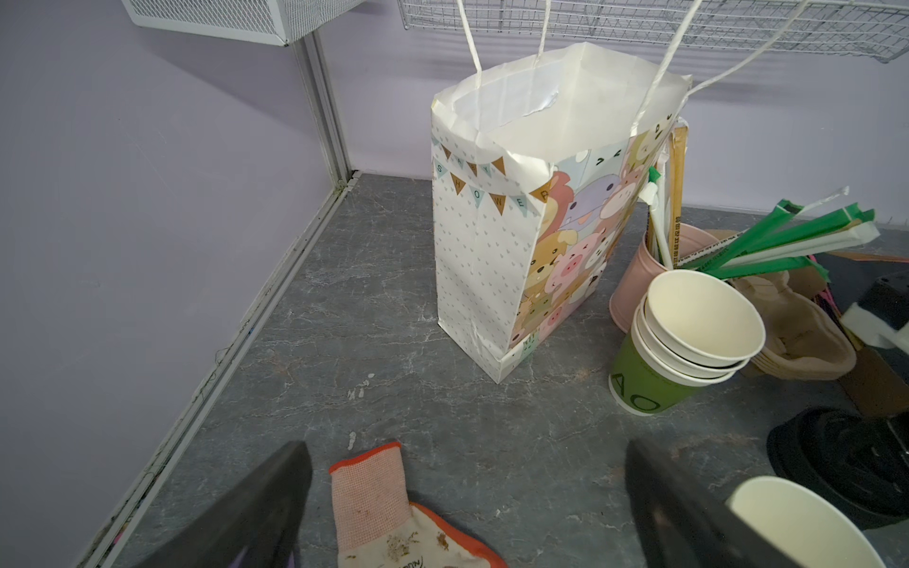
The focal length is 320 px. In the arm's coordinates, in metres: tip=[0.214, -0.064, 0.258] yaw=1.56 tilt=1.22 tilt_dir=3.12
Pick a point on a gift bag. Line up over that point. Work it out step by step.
Gift bag: pixel (550, 131)
Where the gripper would land: (448, 547)
Gap right in the image ≈ 0.111 m
Gap up in the image ≈ 0.346 m
Image right, in the arm's axes = (cos(yaw), sin(yaw)) = (cos(1.56), sin(1.56)) = (0.011, 1.000)
Image up, in the arm's axes = (-sin(yaw), cos(yaw)) = (-1.000, 0.011)
Move = gap right * image right + gap up * image up = 0.111 * (0.011, 1.000) + 0.346 * (-1.000, 0.011) = (-0.345, 0.115) m
New position = tip + move = (0.214, -0.064) + (-0.345, 0.115) = (-0.131, 0.051) m
Distance to move = sqrt((-0.345)^2 + 0.115^2) = 0.364 m
Lined up already (within 0.02 m)? 0.364 >= 0.02, so no
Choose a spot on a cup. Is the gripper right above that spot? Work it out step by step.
Cup: pixel (787, 513)
Where the gripper would land: (448, 547)
Gap right in the image ≈ 0.243 m
Gap up in the image ≈ 0.013 m
Image right, in the arm's axes = (cos(yaw), sin(yaw)) = (cos(1.56), sin(1.56)) = (0.011, 1.000)
Image up, in the arm's axes = (-sin(yaw), cos(yaw)) = (-1.000, 0.011)
Move = gap right * image right + gap up * image up = 0.243 * (0.011, 1.000) + 0.013 * (-1.000, 0.011) = (-0.010, 0.243) m
New position = tip + move = (0.214, -0.064) + (-0.010, 0.243) = (0.204, 0.179) m
Distance to move = sqrt((-0.010)^2 + 0.243^2) = 0.243 m
Lined up (within 0.02 m)? 0.243 >= 0.02, so no
